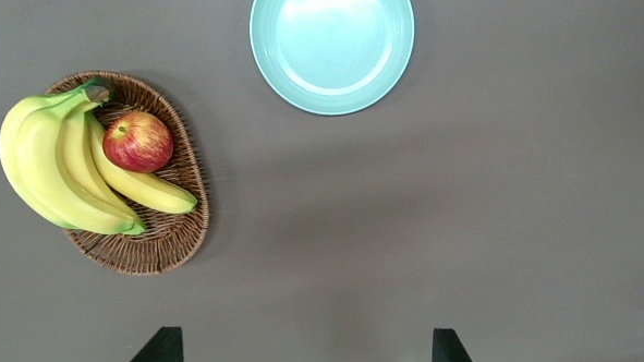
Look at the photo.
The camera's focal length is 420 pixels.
Say how the jaws should travel, in their own frame, to arrive at the pale mint-green plate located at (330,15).
Answer:
right: 3 millimetres, up: 229 millimetres, forward: 374 millimetres
